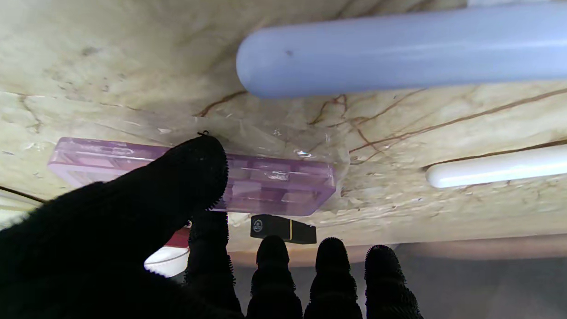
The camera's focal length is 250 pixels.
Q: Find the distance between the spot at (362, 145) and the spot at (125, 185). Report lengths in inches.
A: About 3.3 inches.
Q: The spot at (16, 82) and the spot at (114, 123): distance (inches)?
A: About 1.0 inches.
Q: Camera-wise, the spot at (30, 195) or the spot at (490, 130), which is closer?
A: The spot at (490, 130).
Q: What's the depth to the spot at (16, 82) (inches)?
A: About 2.8 inches.
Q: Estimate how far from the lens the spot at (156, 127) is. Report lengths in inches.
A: About 3.6 inches.
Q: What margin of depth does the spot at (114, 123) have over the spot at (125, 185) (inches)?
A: About 1.1 inches.
